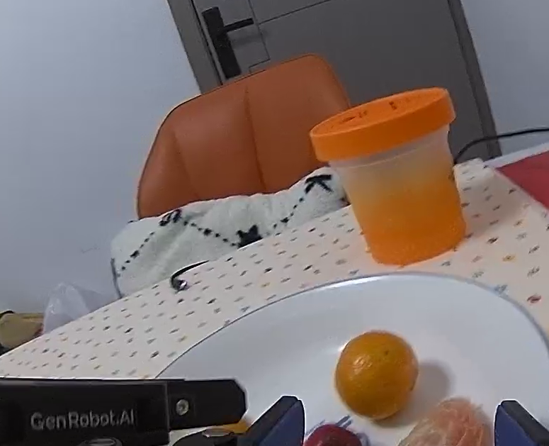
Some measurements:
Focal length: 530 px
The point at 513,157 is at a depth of 49.5 cm.
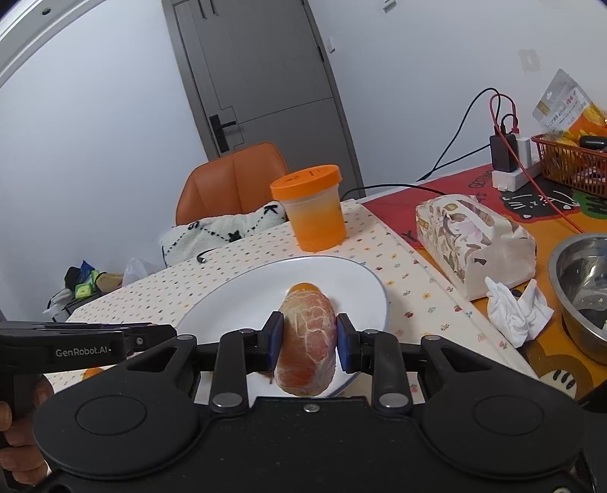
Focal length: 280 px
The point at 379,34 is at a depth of 91.1 cm.
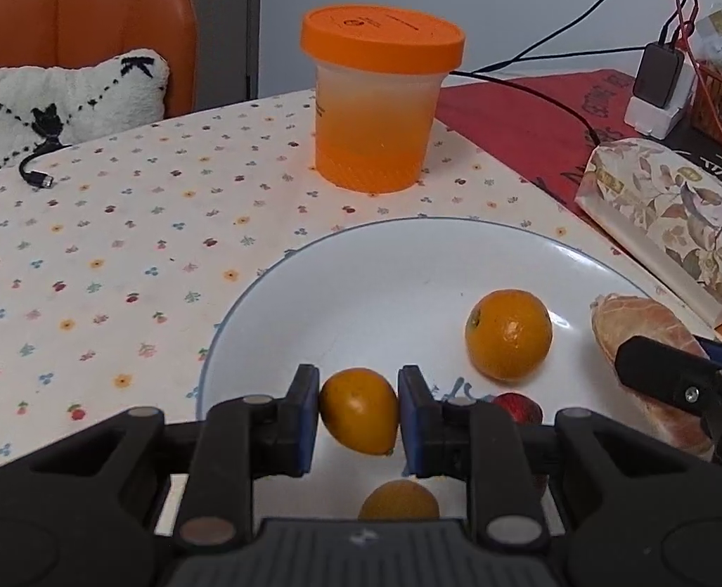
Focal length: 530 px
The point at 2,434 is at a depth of 18.2 cm.
